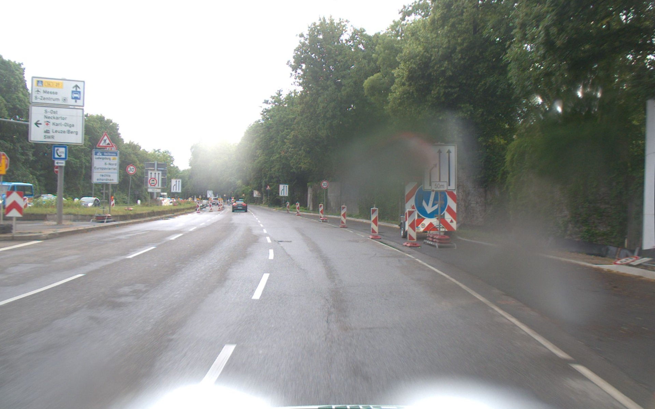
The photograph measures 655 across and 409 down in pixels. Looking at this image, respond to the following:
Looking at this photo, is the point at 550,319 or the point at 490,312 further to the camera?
the point at 490,312

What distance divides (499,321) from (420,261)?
7188mm

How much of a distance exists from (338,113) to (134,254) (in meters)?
42.0

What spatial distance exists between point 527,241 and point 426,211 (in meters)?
4.23

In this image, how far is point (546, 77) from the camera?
696 inches

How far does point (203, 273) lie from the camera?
11.2 m

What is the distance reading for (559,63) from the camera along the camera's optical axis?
15403mm

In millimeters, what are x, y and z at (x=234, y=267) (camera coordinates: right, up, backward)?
(-2219, -1425, -12480)

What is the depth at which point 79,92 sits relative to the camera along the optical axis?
2355 cm

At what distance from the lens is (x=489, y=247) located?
18701 mm

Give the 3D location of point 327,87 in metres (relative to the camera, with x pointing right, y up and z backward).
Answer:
(-0.58, 11.49, -58.08)

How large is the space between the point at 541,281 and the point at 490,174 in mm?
18677

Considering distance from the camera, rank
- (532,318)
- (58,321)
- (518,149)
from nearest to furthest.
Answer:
1. (58,321)
2. (532,318)
3. (518,149)

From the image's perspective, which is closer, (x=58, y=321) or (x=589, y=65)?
(x=58, y=321)

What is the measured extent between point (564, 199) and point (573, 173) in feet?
3.25

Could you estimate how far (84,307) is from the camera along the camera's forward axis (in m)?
7.48

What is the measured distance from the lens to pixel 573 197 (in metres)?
20.4

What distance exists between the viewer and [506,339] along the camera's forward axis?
6.15m

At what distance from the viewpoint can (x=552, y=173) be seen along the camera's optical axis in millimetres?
21062

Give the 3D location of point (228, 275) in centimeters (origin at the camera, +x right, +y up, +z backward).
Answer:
(-209, -141, -1101)

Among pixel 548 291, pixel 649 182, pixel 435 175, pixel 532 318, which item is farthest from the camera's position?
pixel 435 175

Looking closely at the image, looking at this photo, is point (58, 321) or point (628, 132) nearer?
point (58, 321)

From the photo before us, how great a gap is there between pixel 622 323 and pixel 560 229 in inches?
586
